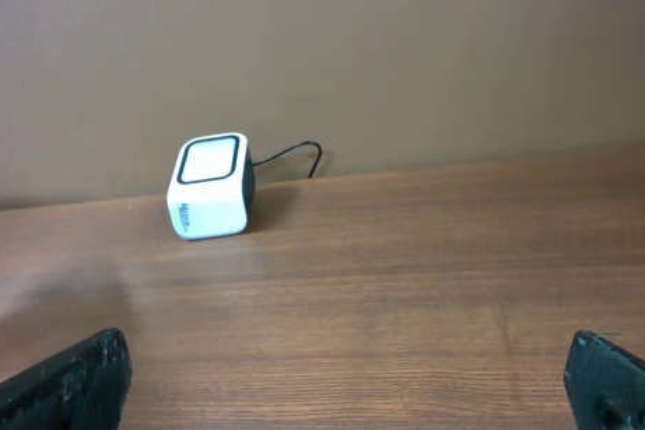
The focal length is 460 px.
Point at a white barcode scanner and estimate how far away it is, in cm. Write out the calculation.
Location: (214, 181)
Endpoints: (168, 192), (254, 180)
Apparent size = sqrt((254 - 168)**2 + (192 - 180)**2) = 87 px
True size ~ 9.8 cm
Depth = focal length * true size / apparent size = 460 * 9.8 / 87 = 51.8 cm
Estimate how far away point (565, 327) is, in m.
0.33
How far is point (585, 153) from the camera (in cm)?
59.3
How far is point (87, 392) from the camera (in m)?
0.08
